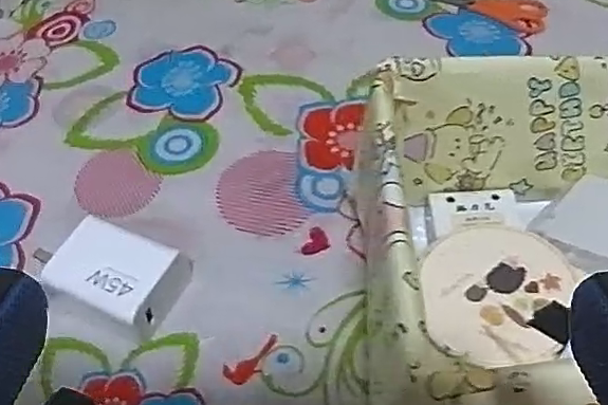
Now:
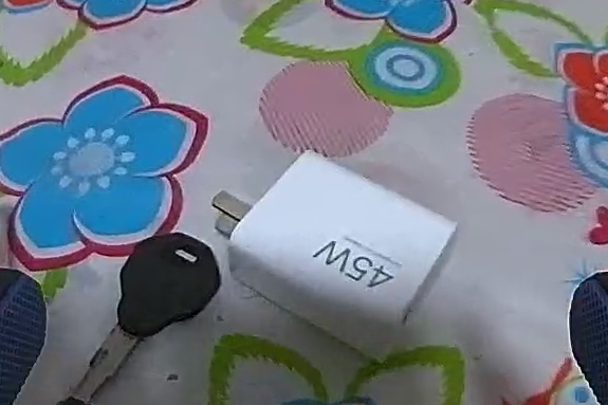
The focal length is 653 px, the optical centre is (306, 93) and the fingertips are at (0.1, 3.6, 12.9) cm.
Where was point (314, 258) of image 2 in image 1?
[86, 282]
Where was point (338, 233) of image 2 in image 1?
[102, 265]
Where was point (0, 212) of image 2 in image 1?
out of view
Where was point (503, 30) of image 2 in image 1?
[257, 102]
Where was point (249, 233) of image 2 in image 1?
[50, 271]
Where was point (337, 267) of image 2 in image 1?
[100, 285]
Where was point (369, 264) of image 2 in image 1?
[119, 282]
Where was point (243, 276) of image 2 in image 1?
[57, 300]
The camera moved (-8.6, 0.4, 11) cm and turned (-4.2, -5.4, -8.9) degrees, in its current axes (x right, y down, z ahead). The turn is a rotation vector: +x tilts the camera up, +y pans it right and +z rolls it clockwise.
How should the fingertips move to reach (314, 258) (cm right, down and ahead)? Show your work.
Same point in image 1: (86, 282)
Lens distortion: too large to triangulate
Estimated depth ≈ 18.1 cm
Right of the camera = (x − centre x) × depth / focal length = (314 − 306) × 18.1 / 653 = 0.2 cm
Down from the camera = (y − centre y) × depth / focal length = (258 − 93) × 18.1 / 653 = 4.6 cm
Offset = (right, down, depth) − fingertips = (0.2, 4.6, 18.1) − (0.1, 3.6, 12.9) = (0.1, 1.0, 5.2) cm
Would the fingertips close on that exact spot? no
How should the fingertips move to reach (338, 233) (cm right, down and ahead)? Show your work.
Same point in image 1: (102, 265)
Lens distortion: too large to triangulate
Estimated depth ≈ 18.8 cm
Right of the camera = (x − centre x) × depth / focal length = (338 − 306) × 18.8 / 653 = 0.9 cm
Down from the camera = (y − centre y) × depth / focal length = (233 − 93) × 18.8 / 653 = 4.0 cm
Offset = (right, down, depth) − fingertips = (0.9, 4.0, 18.8) − (0.1, 3.6, 12.9) = (0.8, 0.4, 5.9) cm
Would the fingertips close on that exact spot? no
